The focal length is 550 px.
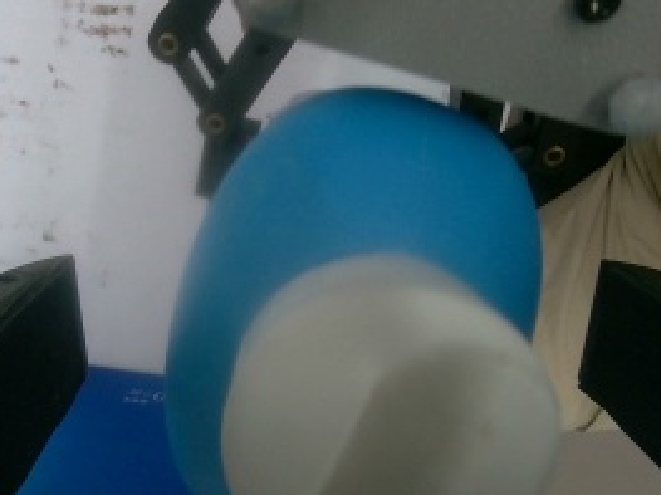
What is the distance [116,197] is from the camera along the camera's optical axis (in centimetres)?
31.4

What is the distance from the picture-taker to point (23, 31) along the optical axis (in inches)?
11.28

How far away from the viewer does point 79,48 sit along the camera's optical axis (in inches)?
11.51

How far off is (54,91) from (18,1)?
5.1 cm

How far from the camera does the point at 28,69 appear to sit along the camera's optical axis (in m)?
0.291

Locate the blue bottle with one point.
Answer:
(373, 229)

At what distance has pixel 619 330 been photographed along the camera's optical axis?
0.090m

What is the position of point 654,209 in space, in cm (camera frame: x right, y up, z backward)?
(20.9, 2.5, -37.5)

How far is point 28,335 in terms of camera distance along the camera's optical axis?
75mm

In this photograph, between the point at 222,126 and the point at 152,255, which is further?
the point at 152,255

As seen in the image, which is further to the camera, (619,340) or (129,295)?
(129,295)

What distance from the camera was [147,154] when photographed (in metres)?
0.311

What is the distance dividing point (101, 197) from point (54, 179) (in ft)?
0.097

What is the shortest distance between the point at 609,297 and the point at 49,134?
30.4 centimetres

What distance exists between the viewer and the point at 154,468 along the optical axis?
25.2 cm

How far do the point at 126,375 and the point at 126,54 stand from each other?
7.62 inches

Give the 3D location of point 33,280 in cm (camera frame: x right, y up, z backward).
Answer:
(-4.6, -0.5, -8.1)
